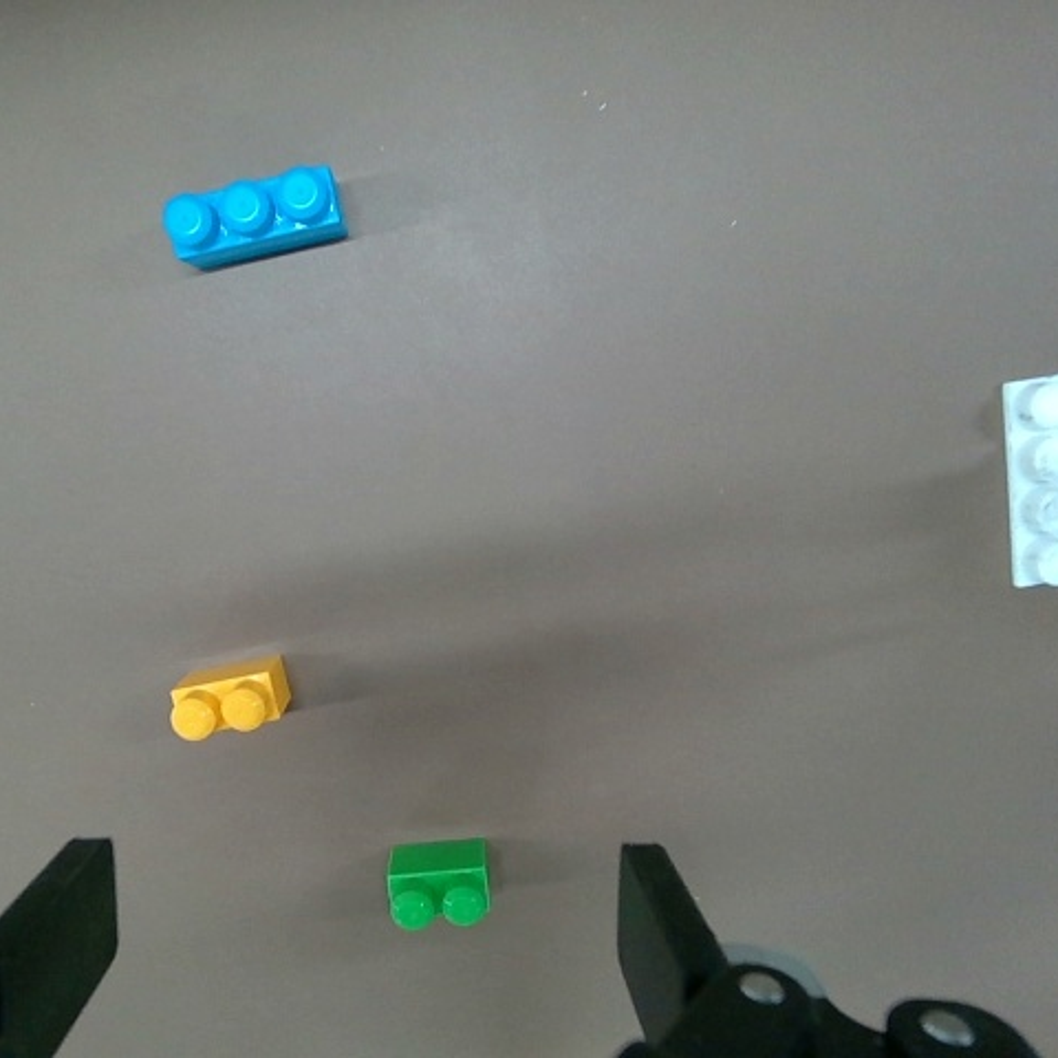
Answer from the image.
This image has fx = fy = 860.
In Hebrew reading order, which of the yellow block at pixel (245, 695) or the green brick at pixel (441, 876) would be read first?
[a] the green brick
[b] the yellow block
a
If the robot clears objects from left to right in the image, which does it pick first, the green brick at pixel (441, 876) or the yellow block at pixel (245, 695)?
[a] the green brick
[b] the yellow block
b
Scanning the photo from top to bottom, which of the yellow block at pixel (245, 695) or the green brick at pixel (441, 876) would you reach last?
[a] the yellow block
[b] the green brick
b
